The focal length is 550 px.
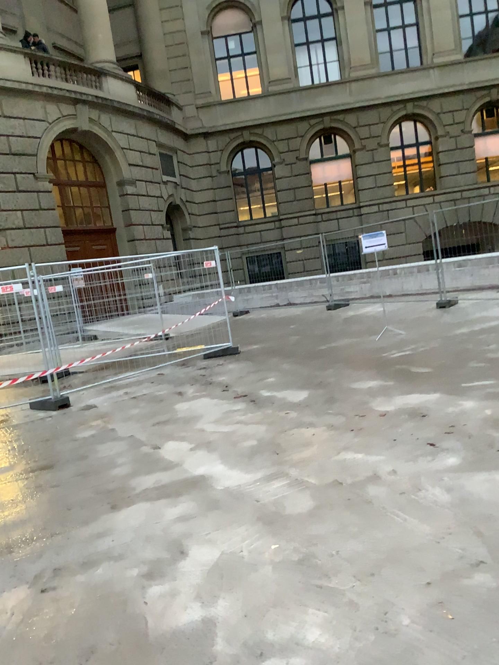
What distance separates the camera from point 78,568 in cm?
290

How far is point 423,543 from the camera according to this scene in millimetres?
2625

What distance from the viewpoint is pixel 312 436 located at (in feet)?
14.9

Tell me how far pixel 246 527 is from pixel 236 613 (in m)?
0.78

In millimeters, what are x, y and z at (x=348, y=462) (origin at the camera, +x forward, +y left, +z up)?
(3828, -693, -952)

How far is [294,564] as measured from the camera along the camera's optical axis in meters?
2.63

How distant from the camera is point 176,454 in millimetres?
4590

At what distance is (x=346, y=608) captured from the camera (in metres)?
2.22

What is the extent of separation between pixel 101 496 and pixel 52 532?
0.51 m

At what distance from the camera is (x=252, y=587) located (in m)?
2.48

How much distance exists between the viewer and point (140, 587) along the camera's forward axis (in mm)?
2609

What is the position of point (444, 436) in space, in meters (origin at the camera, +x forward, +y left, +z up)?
(4.00, -1.42, -0.81)

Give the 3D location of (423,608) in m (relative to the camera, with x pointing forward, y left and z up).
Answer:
(2.15, -0.68, -1.10)

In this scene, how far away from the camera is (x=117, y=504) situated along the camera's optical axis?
370 centimetres
